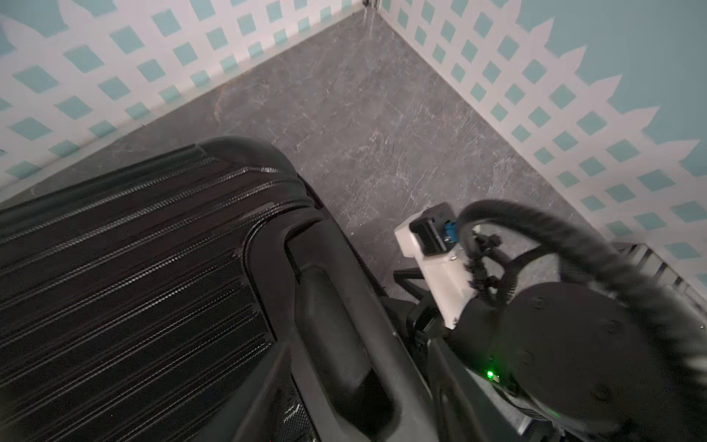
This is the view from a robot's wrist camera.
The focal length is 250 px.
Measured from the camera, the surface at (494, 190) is 45.2 centimeters away.
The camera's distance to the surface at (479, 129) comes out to 49.0 centimeters.
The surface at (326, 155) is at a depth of 43.7 centimeters.
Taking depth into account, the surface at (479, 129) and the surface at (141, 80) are 60.9 centimeters apart.
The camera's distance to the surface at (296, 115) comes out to 45.5 centimeters.
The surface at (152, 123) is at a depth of 42.2 centimeters.
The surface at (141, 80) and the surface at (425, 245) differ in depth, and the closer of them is the surface at (425, 245).
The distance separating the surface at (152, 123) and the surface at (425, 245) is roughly 49.0 centimeters.
